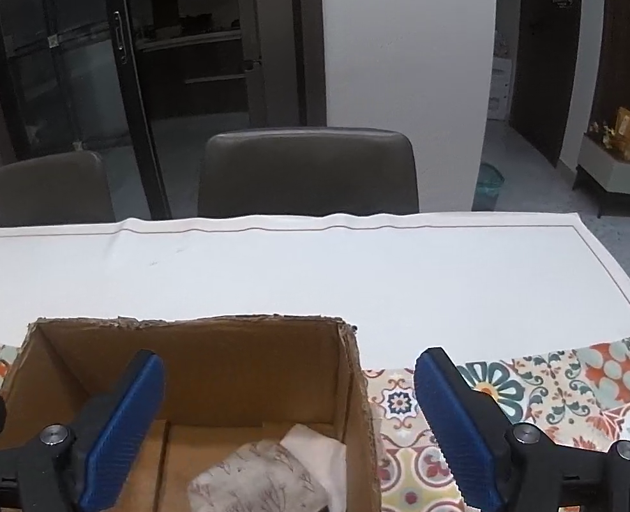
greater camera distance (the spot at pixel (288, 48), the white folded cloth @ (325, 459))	the spot at pixel (288, 48)
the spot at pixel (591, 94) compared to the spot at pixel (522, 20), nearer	the spot at pixel (591, 94)
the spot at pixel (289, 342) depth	0.26 m
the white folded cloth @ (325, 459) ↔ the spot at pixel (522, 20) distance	3.76 m
